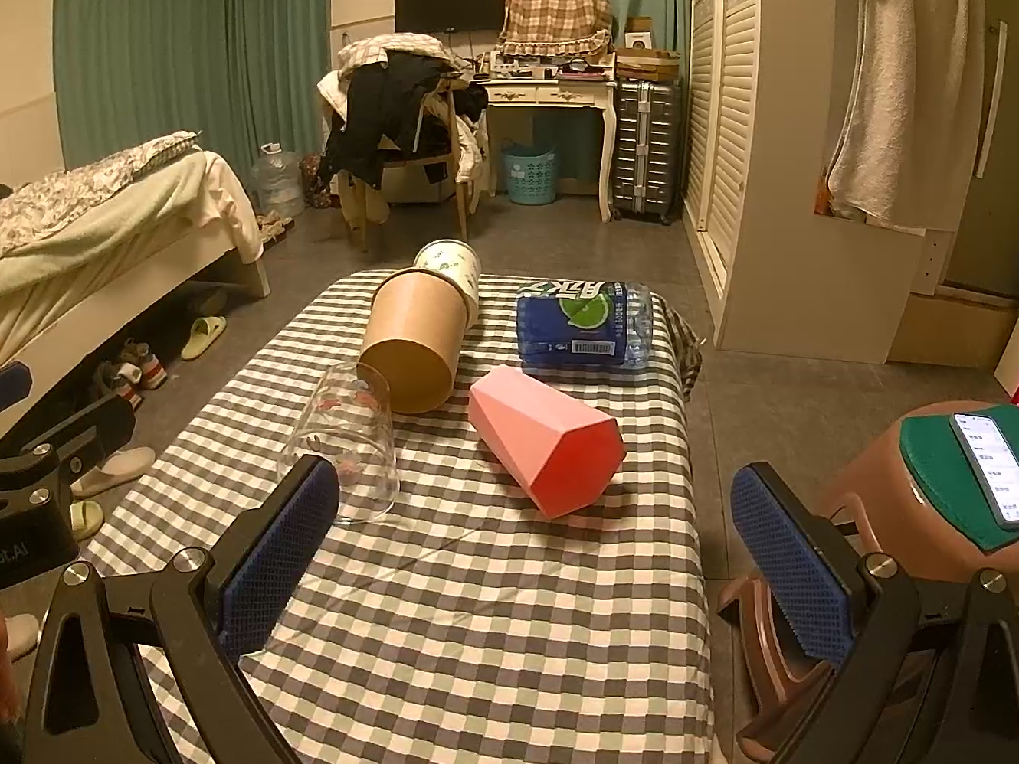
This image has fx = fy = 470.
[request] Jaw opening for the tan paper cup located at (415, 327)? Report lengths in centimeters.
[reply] Around 7 centimeters across.
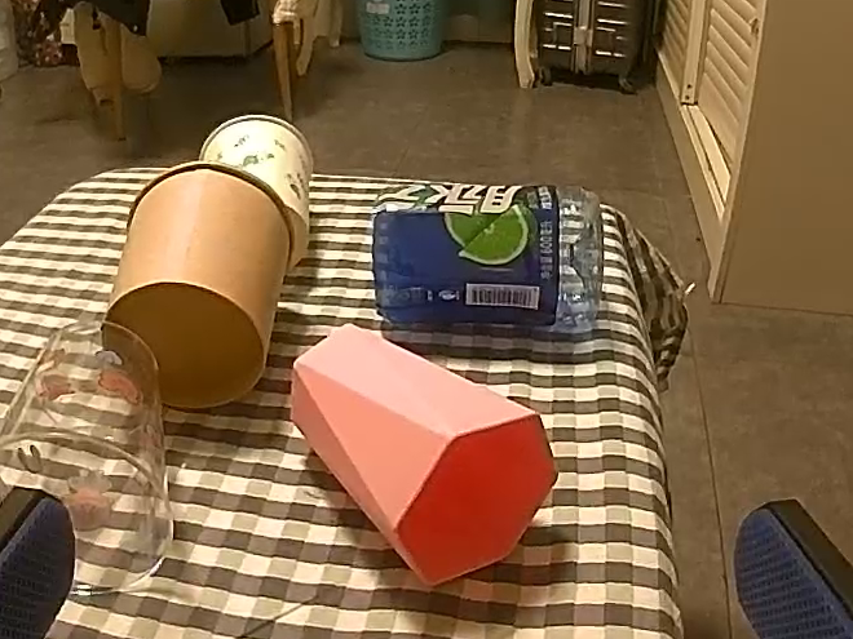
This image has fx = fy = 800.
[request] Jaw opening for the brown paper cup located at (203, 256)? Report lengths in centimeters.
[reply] Around 7 centimeters across.
